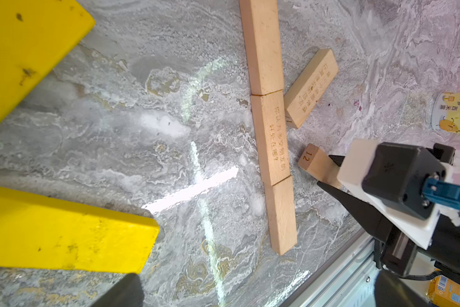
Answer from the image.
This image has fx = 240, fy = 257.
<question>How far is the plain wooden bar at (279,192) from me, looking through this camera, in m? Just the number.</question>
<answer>0.220</answer>
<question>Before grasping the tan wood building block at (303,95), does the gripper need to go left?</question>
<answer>No</answer>
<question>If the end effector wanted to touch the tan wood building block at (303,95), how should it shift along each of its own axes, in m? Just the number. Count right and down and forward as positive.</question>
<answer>(0.040, -0.029, 0.149)</answer>
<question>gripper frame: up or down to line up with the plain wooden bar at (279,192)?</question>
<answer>down</answer>
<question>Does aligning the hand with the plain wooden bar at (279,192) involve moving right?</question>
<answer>Yes</answer>
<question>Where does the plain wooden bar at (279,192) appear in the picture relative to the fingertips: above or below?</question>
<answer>Above</answer>
